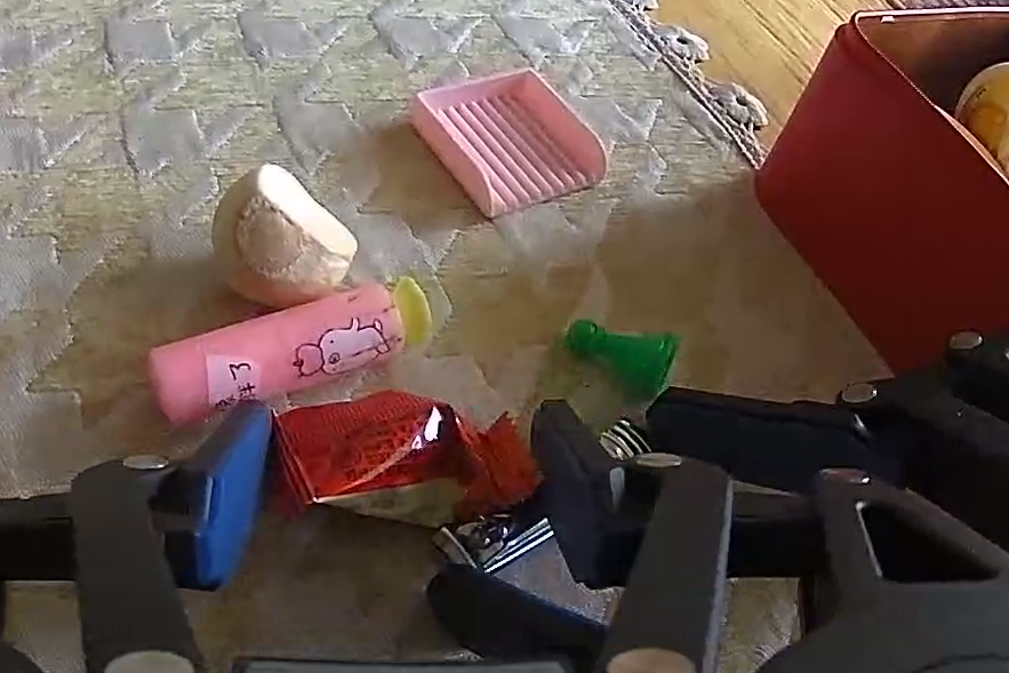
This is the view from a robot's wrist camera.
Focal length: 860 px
Which thirds line would the pink tube at pixel column 273, row 354 have to cross the centre of the frame to reach: right or left?
Right
Suppose a fan blew on the pink tube at pixel column 273, row 354 from the side that faces away from the centre of the picture. Which way would it get pushed, left or right?
Right
